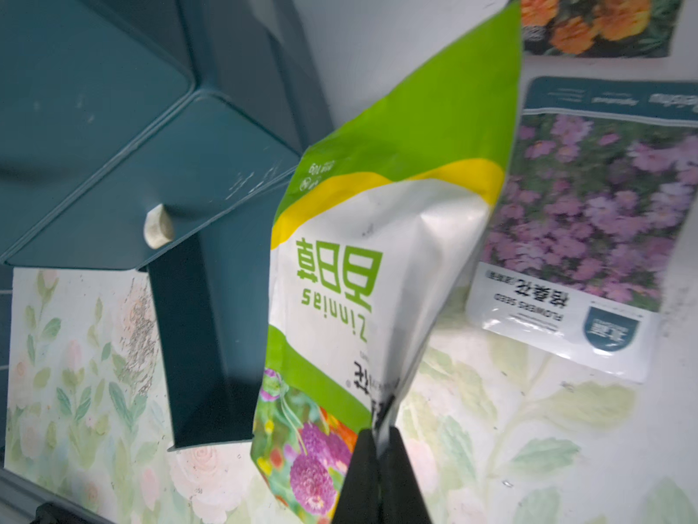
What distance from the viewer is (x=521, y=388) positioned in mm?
198

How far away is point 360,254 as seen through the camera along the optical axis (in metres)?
0.10

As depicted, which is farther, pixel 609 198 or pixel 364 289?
pixel 609 198

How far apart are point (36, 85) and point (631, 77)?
30.5 centimetres

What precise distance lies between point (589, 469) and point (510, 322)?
100mm

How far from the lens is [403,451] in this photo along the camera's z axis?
3.10 inches

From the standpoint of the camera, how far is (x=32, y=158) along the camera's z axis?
0.13 metres

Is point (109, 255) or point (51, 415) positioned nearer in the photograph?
point (109, 255)

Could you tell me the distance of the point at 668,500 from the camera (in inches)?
6.27

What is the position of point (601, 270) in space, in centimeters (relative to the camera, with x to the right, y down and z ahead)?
(16.2, 0.5, 17.6)

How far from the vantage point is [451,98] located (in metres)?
0.09

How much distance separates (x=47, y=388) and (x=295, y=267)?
1.877 ft

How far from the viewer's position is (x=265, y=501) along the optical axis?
0.941 ft

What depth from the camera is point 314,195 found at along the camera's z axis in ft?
0.39

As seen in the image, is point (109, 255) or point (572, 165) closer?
point (572, 165)

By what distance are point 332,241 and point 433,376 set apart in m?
0.17

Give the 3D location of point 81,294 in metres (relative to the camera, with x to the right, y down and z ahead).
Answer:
(-0.375, 0.044, 0.444)

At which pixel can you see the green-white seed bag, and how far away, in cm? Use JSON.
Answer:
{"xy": [379, 271], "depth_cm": 9.3}
